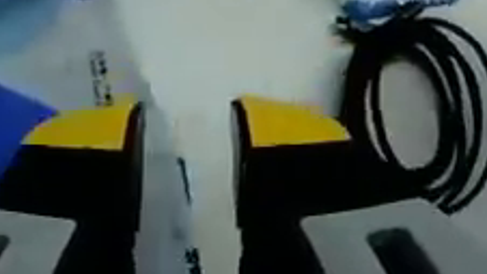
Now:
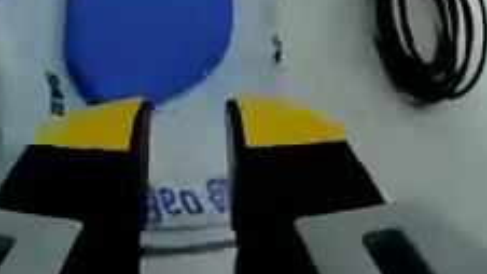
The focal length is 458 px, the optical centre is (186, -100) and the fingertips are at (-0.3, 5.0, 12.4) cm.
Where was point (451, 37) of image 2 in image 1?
[455, 119]
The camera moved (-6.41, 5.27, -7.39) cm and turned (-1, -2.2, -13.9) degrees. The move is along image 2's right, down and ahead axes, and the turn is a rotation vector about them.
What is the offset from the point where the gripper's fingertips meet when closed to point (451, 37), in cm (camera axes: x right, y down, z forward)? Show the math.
Match in image 1: (455, 119)
Lens distortion: too large to triangulate
Depth ~ 28.1 cm
Right of the camera ~ 19.2 cm
Down from the camera ~ 10.0 cm
From the fingertips = (right, down, depth) - fingertips = (19.2, 10.0, 28.1) - (-0.3, 5.0, 12.4) = (19.5, 5.0, 15.7) cm
If I closed now, would that point be between the fingertips? no
